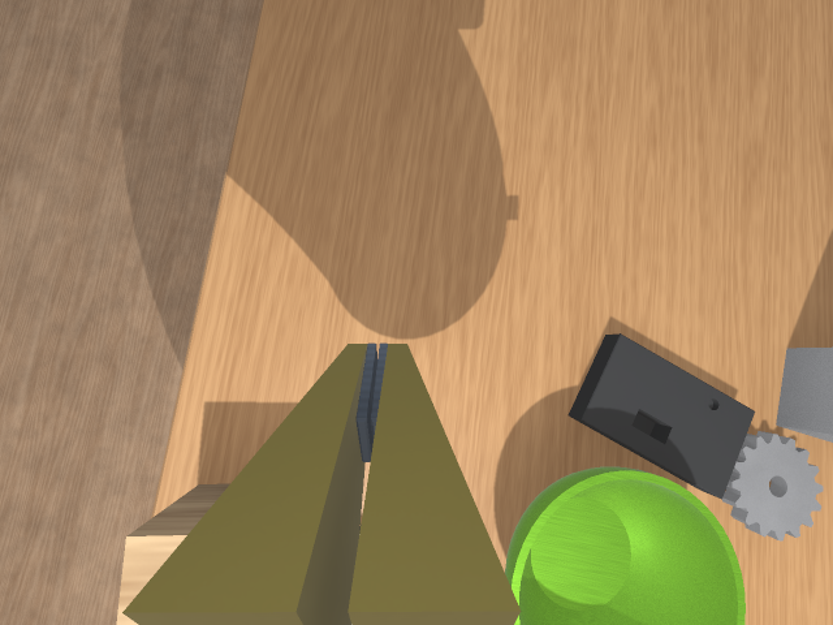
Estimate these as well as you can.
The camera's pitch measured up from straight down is 9°.
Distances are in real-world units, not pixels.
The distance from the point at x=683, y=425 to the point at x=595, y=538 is 8 centimeters.
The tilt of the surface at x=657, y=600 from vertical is 40°.
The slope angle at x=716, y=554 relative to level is 82°.
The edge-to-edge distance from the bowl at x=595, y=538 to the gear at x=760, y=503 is 5 centimeters.
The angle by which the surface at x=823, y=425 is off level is 89°.
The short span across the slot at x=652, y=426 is 1 centimeter.
